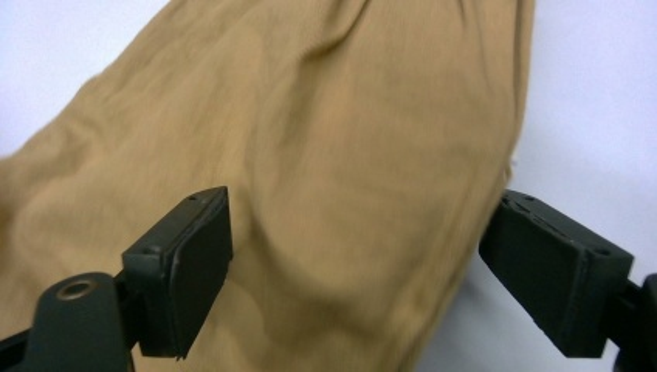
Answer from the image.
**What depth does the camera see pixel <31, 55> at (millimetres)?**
Around 169mm.

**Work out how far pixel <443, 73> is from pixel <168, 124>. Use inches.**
About 3.8in.

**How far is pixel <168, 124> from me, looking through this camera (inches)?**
It's about 4.8in away.

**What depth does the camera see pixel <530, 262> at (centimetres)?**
Around 7.2cm.

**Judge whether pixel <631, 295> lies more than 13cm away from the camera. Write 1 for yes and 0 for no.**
0

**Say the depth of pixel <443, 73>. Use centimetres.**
It's roughly 9.9cm from the lens.

